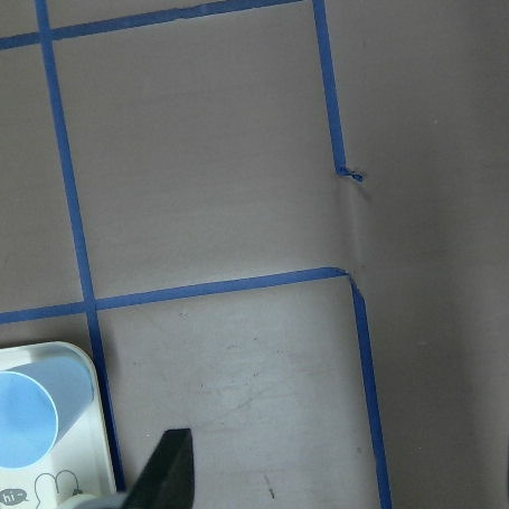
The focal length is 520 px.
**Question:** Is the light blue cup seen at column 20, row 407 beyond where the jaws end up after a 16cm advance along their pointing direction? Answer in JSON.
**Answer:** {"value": true}

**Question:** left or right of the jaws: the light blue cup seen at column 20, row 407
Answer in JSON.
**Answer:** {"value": "left"}

